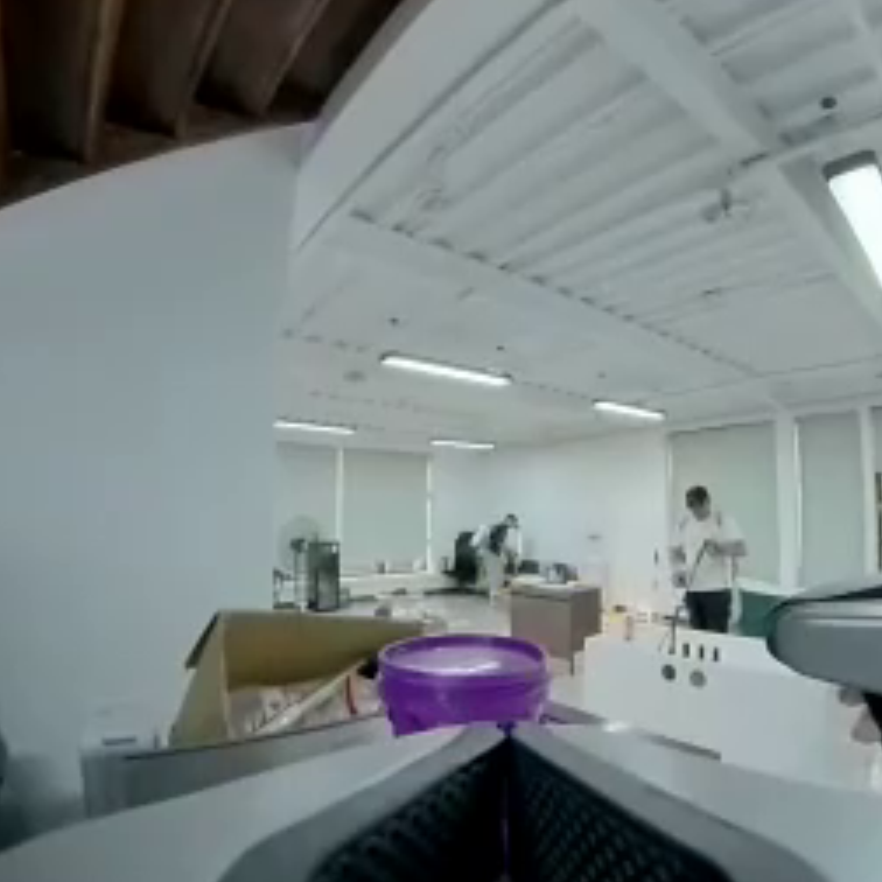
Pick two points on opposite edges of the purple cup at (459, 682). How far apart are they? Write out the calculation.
Physical size ~ 15.6 cm
Edges: (380, 685), (551, 679)
Apparent size = sqrt((551 - 380)**2 + (685 - 679)**2) = 171 px
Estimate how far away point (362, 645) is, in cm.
128.0
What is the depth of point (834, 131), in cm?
156.8
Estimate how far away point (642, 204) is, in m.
2.39
